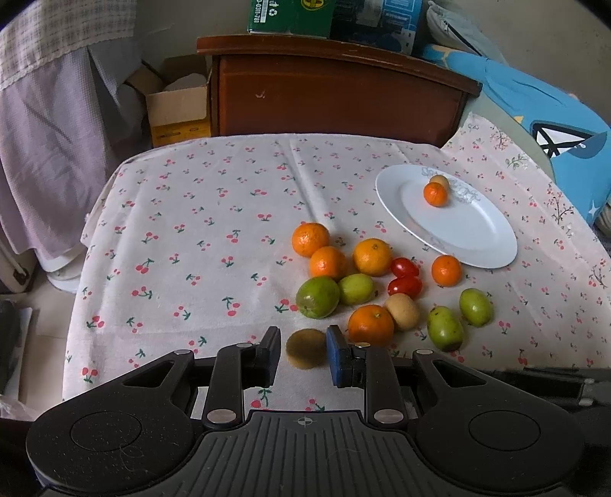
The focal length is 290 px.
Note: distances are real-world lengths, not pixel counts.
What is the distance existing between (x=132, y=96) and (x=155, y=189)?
28.9cm

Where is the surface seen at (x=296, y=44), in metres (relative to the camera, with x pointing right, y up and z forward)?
(-0.014, 0.298, 0.303)

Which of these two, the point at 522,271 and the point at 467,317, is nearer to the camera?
the point at 467,317

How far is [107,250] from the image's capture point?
221mm

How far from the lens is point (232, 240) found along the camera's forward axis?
0.827ft

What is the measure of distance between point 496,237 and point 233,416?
0.362m

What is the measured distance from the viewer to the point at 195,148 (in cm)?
36.2

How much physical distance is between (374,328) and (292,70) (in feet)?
1.202

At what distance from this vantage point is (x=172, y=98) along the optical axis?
0.426m

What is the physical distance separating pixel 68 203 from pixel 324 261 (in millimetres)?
514

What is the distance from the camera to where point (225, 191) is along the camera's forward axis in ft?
0.998

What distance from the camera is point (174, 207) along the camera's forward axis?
274 millimetres

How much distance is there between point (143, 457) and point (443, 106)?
1.902 ft

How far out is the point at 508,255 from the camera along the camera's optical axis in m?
0.272

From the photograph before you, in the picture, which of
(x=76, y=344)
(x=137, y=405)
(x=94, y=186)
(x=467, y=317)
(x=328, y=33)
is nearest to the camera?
(x=137, y=405)

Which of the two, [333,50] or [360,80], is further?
[360,80]

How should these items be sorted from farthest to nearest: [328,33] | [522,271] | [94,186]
[94,186]
[328,33]
[522,271]

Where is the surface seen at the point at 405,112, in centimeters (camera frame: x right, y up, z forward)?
(17.3, 26.5, 42.7)

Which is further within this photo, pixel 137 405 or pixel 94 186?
pixel 94 186

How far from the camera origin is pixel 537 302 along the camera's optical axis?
239 mm

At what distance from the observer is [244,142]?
0.386m

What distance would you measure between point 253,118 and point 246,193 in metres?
0.168

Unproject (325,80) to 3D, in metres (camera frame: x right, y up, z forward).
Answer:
(0.029, 0.276, 0.363)
